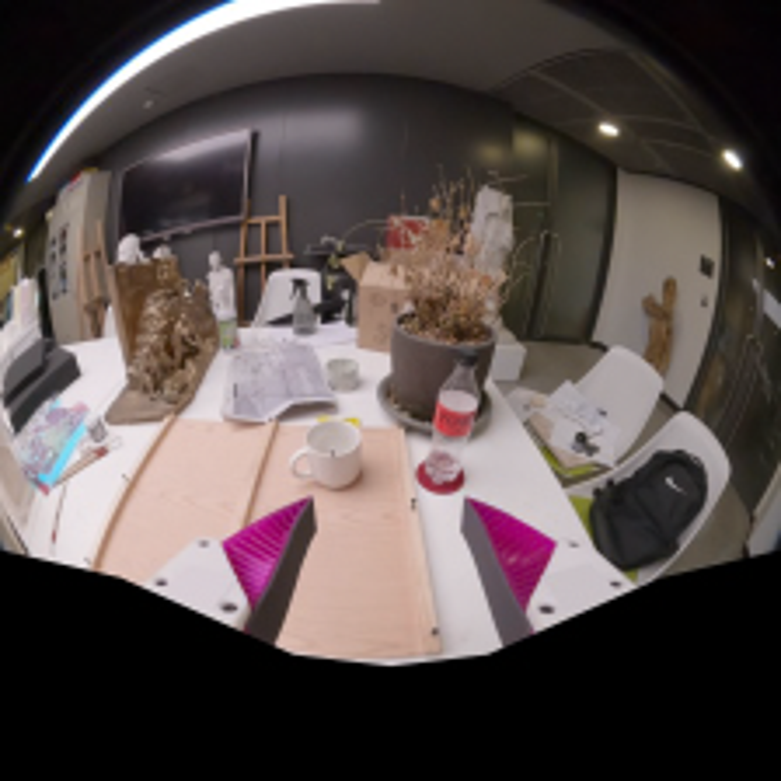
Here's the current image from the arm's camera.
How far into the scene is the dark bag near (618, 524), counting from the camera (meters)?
0.645 m.

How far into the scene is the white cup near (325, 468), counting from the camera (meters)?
0.449 m.

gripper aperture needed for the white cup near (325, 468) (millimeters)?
105 mm.

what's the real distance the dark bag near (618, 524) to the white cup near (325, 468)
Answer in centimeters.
85.4 cm.

